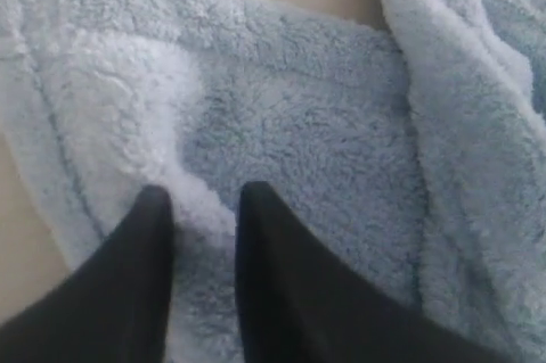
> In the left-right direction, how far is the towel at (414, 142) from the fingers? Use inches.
Best guess: 2.3 in to the right.
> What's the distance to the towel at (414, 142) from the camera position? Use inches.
6.4 in.
